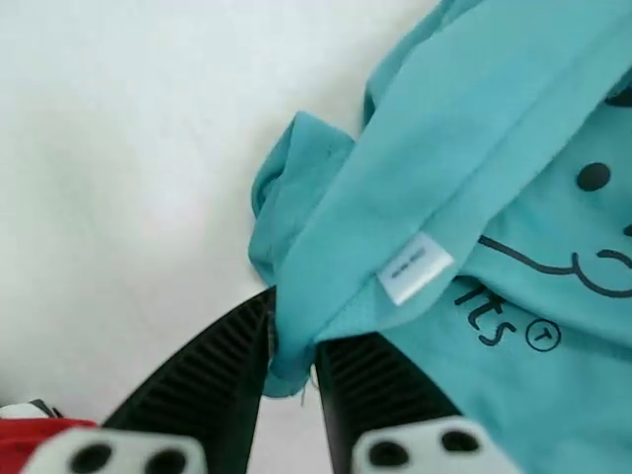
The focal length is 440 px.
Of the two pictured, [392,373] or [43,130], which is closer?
[392,373]

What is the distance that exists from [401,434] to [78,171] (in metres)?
0.183

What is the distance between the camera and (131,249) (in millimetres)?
197

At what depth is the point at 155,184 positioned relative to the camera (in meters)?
0.192

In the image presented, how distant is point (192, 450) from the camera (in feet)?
0.234

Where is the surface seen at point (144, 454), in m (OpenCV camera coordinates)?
(-0.027, 0.034, 0.070)

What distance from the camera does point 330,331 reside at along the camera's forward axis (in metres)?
0.112

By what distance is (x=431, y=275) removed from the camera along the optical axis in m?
0.115

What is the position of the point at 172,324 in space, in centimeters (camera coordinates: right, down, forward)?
(-6.3, 3.9, 19.8)

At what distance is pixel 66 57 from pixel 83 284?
0.328 ft

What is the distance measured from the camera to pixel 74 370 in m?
0.211

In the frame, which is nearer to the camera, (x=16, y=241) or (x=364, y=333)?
(x=364, y=333)

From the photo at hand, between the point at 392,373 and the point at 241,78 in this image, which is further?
the point at 241,78

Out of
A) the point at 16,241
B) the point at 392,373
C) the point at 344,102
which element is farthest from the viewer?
the point at 16,241

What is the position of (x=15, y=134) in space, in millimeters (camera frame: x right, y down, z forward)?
(-137, -46, 204)

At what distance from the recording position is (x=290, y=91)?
175mm

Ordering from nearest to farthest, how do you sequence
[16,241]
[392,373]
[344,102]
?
[392,373] → [344,102] → [16,241]

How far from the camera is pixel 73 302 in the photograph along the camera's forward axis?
0.678 ft

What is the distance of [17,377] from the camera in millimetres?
219

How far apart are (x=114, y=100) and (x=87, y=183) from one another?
38mm

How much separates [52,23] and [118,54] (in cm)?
3.6

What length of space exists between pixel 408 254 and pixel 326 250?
0.070ft

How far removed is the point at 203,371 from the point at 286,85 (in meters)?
0.120
